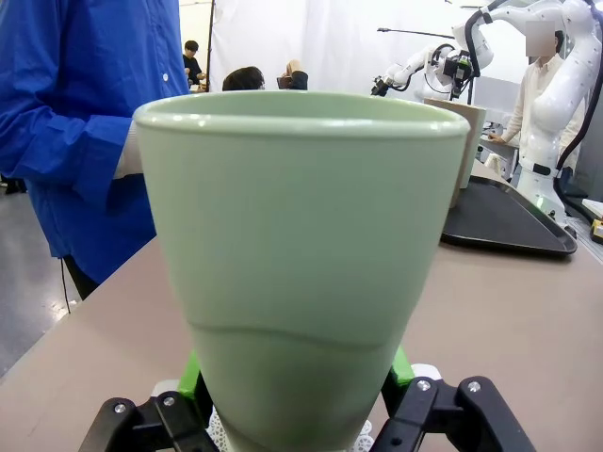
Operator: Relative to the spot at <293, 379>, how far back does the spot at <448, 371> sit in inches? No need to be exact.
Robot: 5 in
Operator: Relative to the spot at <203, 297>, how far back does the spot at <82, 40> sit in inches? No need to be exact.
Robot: 11 in
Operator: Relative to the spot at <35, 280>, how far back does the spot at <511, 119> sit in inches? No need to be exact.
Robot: 22 in
